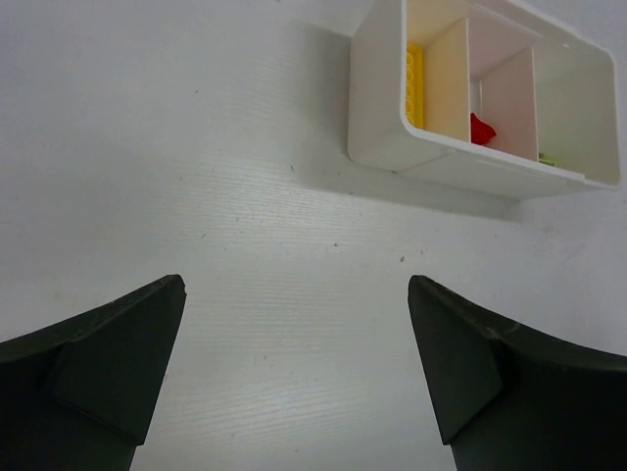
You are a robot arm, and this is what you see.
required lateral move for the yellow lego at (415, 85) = right
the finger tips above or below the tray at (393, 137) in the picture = below
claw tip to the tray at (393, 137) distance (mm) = 159
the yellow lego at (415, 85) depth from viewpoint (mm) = 363
